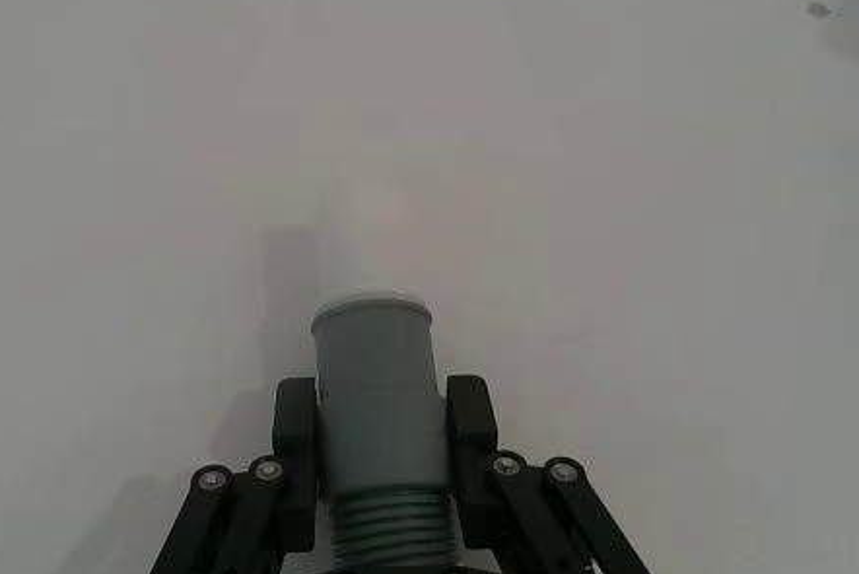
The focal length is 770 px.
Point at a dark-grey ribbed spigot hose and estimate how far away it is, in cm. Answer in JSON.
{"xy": [381, 528], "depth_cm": 15.0}
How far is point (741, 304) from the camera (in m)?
0.188
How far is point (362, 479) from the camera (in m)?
0.152
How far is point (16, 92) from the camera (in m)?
0.241
